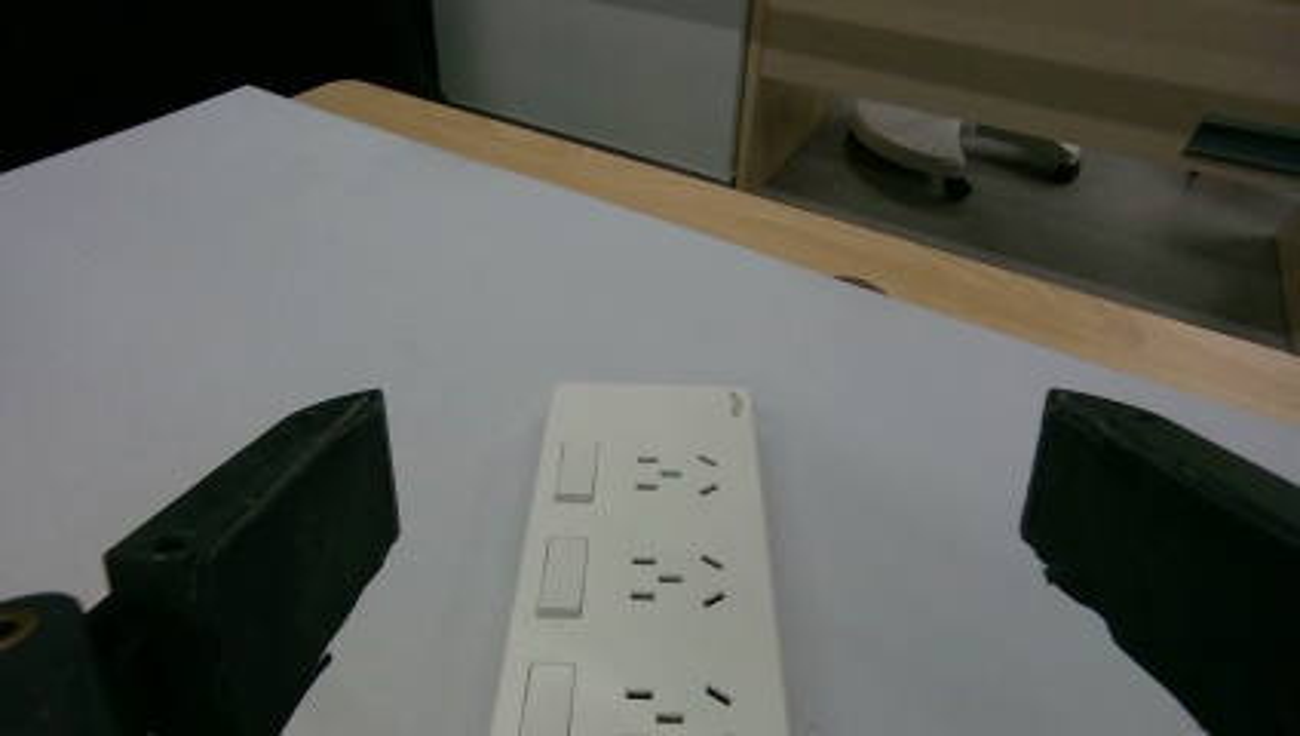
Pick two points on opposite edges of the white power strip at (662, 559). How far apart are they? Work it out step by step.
True size ≈ 8.3 cm
Opposite edges: (522, 559), (768, 559)
Apparent size = 768 - 522 = 246 px
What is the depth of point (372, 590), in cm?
24.2
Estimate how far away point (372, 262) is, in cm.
39.4
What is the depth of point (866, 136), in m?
1.81
